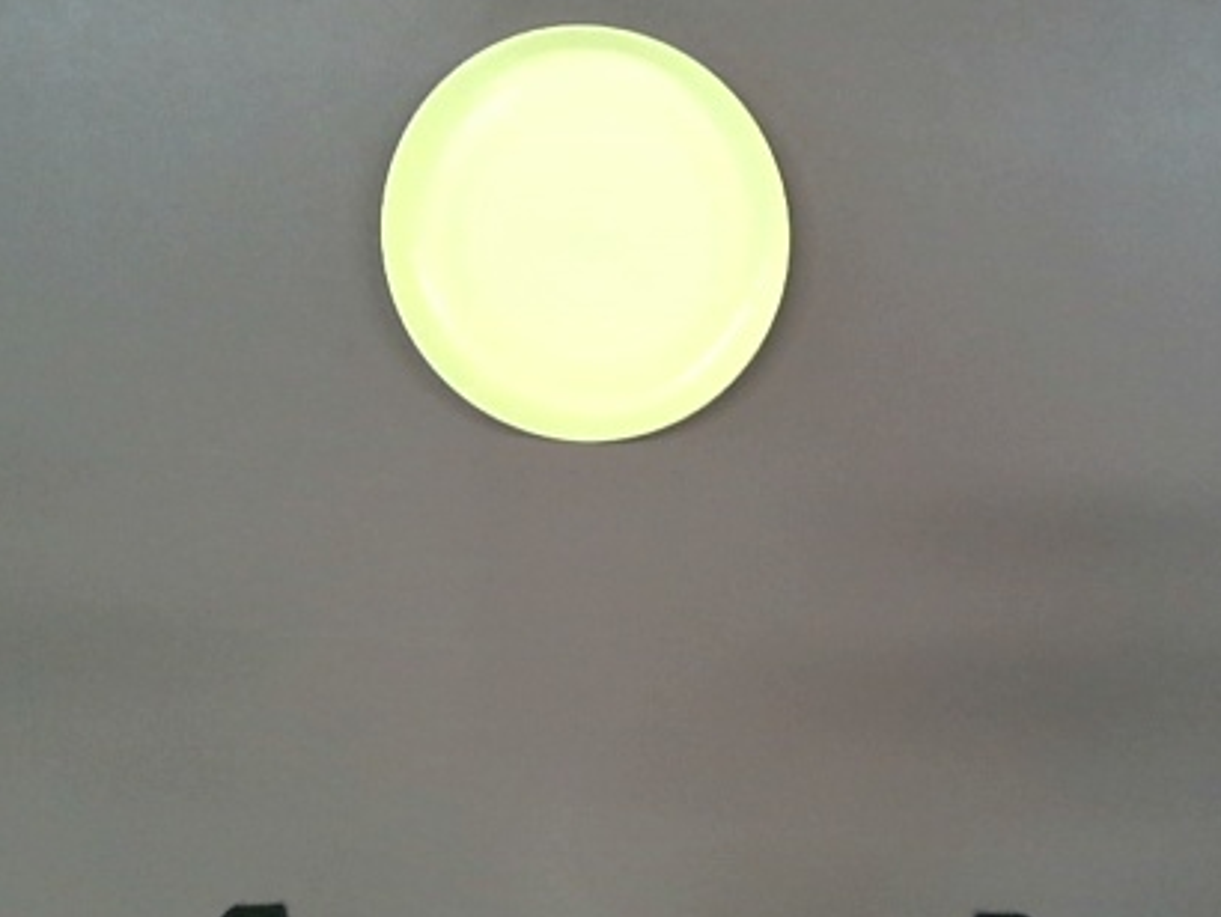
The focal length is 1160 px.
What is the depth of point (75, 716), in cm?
59.0
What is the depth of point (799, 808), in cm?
62.7
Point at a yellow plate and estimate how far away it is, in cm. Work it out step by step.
Pixel: (582, 230)
Edges: (437, 86), (734, 383)
Span in the image = √((734 - 437)² + (383 - 86)²) = 420 px
Real span ≈ 18.7 cm
Depth = focal length · real span / span in the image = 1160 · 18.7 / 420 = 51.6 cm
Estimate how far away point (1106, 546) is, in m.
0.596
